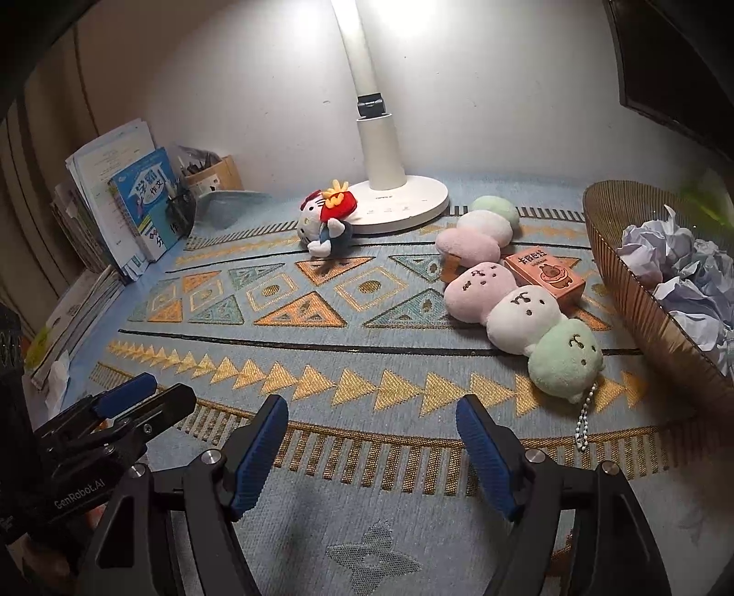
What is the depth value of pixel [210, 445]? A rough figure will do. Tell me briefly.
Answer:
The camera sees pixel [210, 445] at a depth of 15cm.
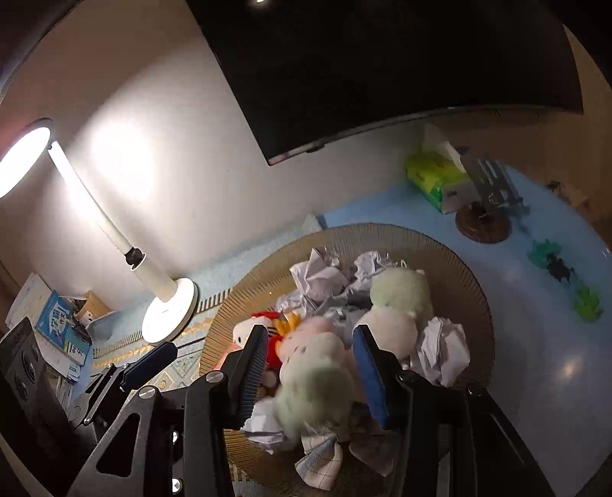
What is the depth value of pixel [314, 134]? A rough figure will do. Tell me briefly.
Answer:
The camera sees pixel [314, 134] at a depth of 25cm.
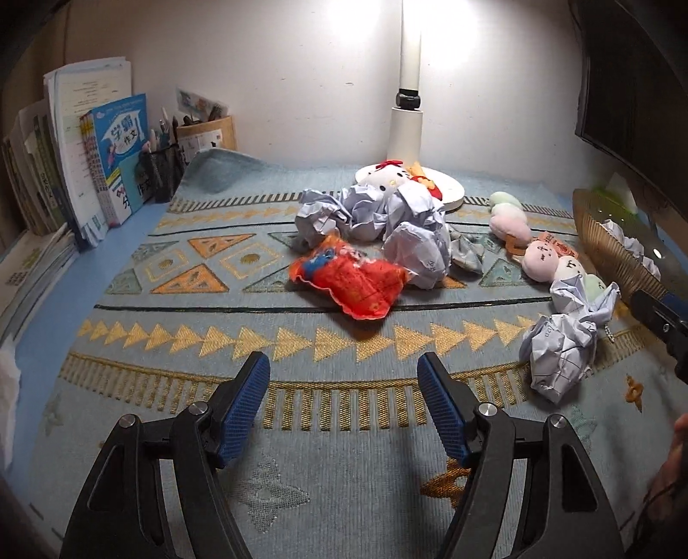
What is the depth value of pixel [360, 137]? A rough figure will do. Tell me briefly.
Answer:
The camera sees pixel [360, 137] at a depth of 38cm.
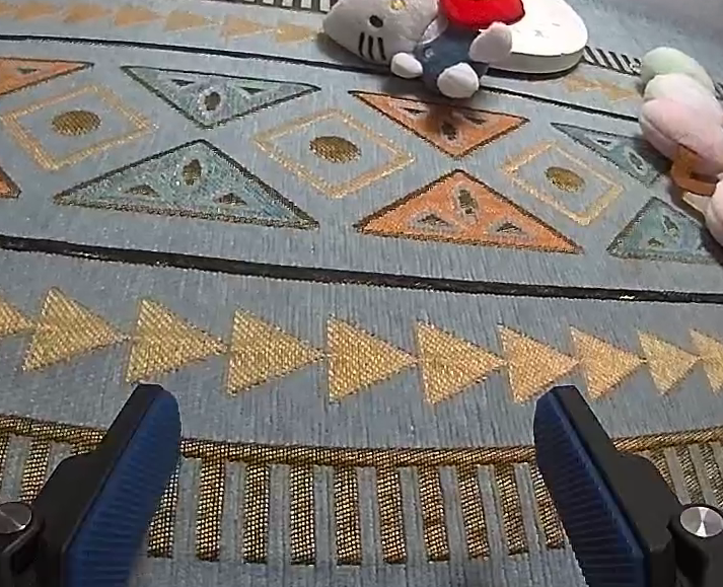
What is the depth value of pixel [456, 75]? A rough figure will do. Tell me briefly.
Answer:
The camera sees pixel [456, 75] at a depth of 24cm.
